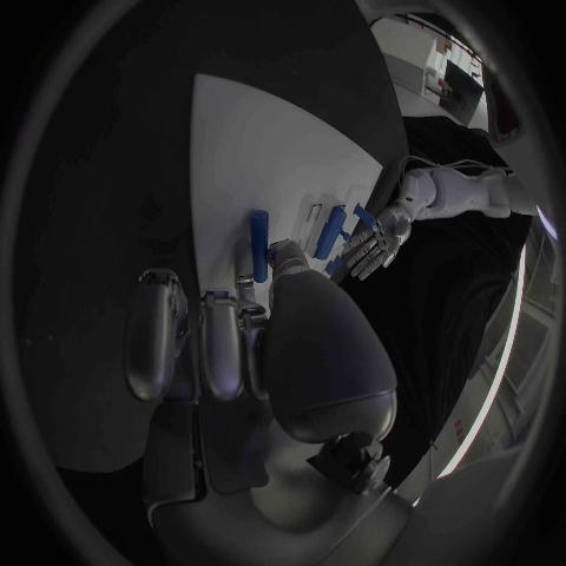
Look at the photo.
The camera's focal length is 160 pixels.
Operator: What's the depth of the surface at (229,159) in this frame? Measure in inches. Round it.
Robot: 4in
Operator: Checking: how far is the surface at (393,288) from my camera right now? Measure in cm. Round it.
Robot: 66cm
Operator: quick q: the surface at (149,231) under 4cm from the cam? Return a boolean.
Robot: false
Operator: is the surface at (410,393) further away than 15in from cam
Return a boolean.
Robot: true
